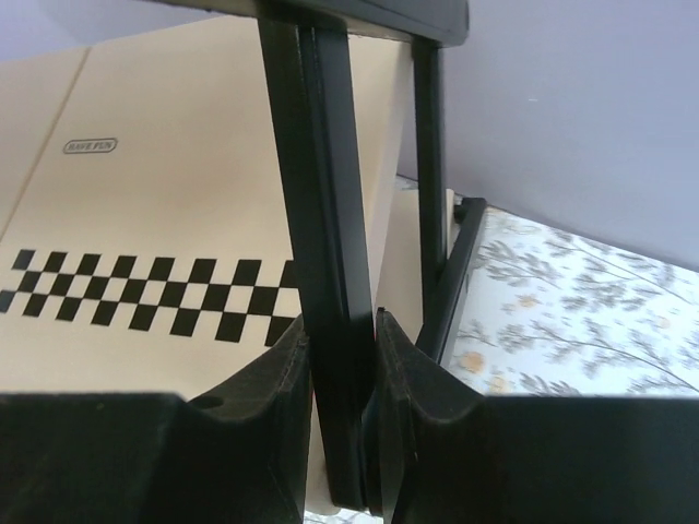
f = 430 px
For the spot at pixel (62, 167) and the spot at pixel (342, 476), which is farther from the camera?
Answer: the spot at pixel (62, 167)
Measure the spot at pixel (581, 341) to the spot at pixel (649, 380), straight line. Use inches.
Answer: about 2.0 inches
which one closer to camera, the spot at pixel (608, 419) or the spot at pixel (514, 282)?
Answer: the spot at pixel (608, 419)
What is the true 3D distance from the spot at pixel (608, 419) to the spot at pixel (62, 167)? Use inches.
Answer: about 10.7 inches
